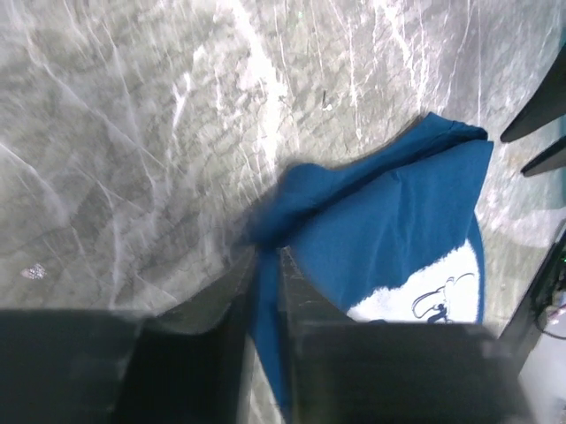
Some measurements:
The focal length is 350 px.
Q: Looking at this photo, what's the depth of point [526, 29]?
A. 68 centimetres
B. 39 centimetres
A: B. 39 centimetres
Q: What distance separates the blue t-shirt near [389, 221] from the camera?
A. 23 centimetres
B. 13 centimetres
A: A. 23 centimetres
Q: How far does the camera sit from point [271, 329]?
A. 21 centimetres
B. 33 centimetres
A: A. 21 centimetres
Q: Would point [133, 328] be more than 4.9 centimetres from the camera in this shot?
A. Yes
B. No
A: B. No
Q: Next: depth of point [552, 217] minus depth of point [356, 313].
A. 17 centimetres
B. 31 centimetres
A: B. 31 centimetres
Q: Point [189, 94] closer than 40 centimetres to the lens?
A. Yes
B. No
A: A. Yes
